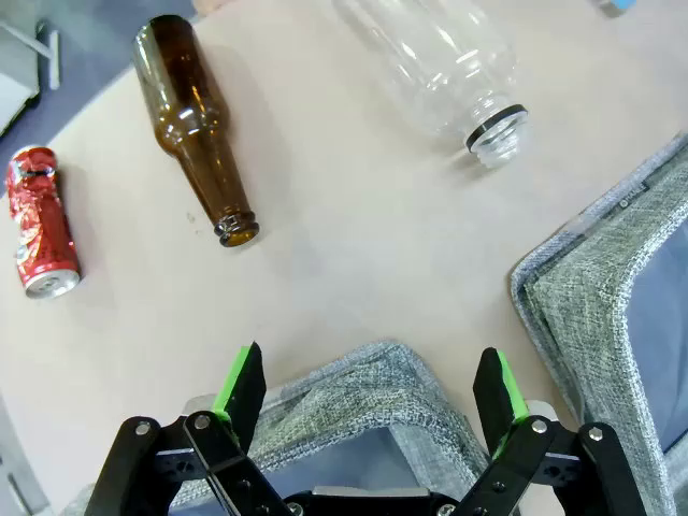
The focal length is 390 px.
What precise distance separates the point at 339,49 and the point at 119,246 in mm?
227

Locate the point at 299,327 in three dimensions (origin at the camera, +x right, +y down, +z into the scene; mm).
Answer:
(-29, 41, 247)

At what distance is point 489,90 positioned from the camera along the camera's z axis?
0.623 feet

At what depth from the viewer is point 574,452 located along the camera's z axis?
3.28 inches

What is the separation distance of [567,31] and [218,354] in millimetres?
361

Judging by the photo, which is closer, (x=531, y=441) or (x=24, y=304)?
(x=531, y=441)

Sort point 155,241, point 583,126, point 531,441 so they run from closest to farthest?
point 531,441
point 583,126
point 155,241

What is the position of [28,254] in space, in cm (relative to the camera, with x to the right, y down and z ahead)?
(-25.0, -0.7, 23.7)

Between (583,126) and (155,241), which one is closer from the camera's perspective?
(583,126)

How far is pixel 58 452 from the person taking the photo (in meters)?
0.272

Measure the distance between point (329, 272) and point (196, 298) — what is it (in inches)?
3.83

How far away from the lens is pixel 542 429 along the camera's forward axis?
8.9 centimetres

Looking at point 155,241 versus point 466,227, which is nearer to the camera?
point 466,227

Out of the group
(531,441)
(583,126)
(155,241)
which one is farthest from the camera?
(155,241)

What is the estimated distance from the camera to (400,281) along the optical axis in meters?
0.239

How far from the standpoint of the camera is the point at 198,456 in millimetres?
82

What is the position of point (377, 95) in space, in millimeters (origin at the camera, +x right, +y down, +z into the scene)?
(24, -117, 253)

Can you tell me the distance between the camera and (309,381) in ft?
0.783

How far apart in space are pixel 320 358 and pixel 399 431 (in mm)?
67

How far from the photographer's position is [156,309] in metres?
0.264

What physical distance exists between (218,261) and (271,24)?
0.196 m

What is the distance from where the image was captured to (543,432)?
8.8cm

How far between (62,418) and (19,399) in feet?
0.257
